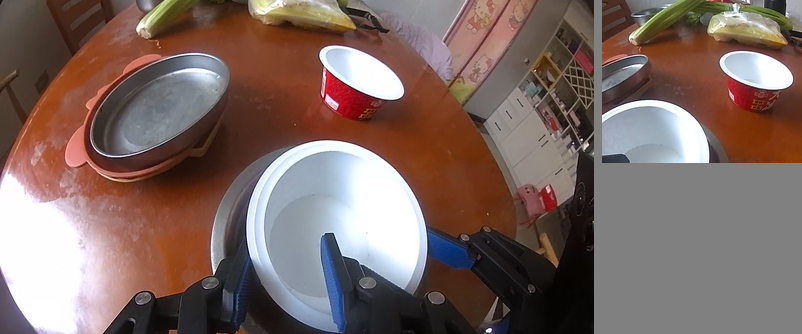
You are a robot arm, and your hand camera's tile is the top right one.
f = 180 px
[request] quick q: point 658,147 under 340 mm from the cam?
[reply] yes
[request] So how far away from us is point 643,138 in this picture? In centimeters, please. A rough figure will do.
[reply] 16 cm or so.
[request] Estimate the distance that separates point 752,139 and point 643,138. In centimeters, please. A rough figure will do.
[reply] Close to 13 cm.
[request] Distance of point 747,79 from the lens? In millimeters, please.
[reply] I'd estimate 304 mm.
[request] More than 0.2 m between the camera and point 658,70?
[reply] yes
